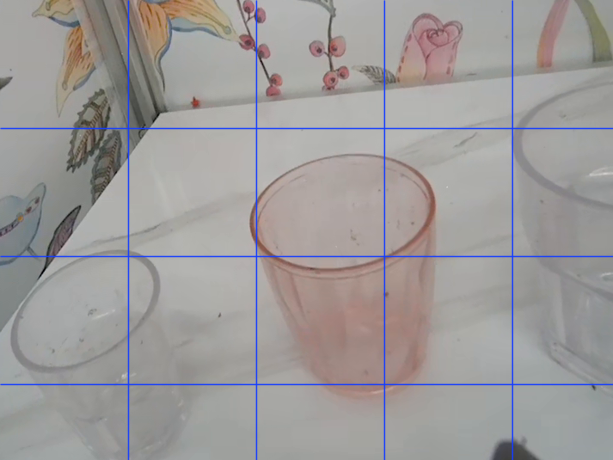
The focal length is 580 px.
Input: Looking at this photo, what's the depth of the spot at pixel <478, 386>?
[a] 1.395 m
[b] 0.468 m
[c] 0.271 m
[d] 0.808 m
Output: [c] 0.271 m
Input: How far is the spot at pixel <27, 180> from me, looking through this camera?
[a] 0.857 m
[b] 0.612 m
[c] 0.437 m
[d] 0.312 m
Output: [c] 0.437 m
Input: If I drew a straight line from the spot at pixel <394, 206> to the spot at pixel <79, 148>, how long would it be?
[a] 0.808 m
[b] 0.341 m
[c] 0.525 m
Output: [b] 0.341 m
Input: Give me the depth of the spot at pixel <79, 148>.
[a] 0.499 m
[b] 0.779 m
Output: [a] 0.499 m
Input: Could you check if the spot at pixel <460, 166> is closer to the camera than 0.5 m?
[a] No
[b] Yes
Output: [b] Yes
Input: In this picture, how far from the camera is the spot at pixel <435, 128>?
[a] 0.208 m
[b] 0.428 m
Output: [b] 0.428 m
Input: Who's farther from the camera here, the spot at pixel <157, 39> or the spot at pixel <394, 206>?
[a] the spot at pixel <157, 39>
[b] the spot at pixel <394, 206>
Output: [a] the spot at pixel <157, 39>
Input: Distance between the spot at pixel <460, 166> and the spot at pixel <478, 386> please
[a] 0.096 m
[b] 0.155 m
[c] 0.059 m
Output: [b] 0.155 m
